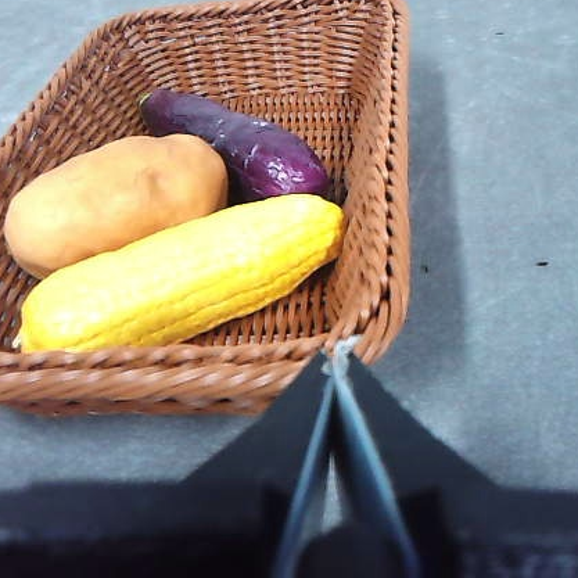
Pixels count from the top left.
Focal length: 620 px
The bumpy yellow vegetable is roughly 4.2 centimeters across.
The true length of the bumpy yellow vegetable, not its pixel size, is 12.9 centimeters.
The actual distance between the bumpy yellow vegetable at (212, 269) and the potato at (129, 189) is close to 4.8 centimeters.
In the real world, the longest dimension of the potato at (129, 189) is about 9.0 centimeters.
